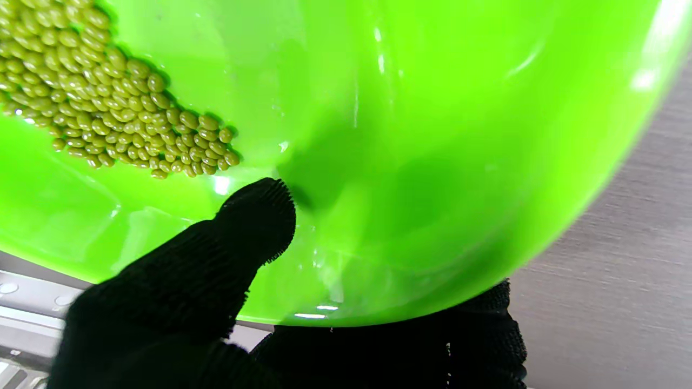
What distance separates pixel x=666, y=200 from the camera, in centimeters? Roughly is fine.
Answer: 10 centimeters
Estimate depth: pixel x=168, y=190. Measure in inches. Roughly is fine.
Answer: 5 inches
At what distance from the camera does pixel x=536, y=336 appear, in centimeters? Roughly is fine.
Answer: 23 centimeters
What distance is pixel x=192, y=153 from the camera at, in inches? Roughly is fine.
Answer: 4 inches
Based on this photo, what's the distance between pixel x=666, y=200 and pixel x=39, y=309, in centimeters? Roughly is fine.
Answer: 63 centimeters
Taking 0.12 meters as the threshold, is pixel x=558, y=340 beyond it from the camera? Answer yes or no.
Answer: yes
